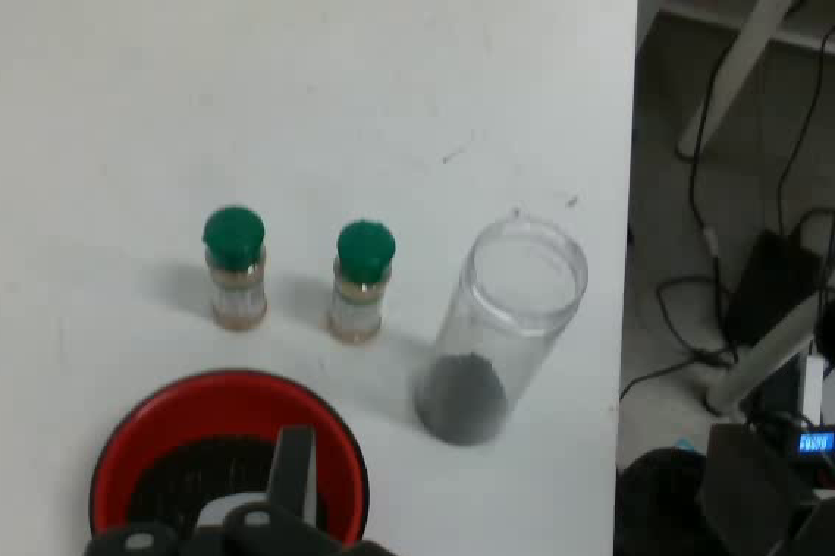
If crop_x is updated from the jar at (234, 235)'s center x to the green cap at (367, 242)'s center x, does the crop move toward the right or left?

right

If the image were rotated 180 degrees, which side would the jar be on, right or left?

right

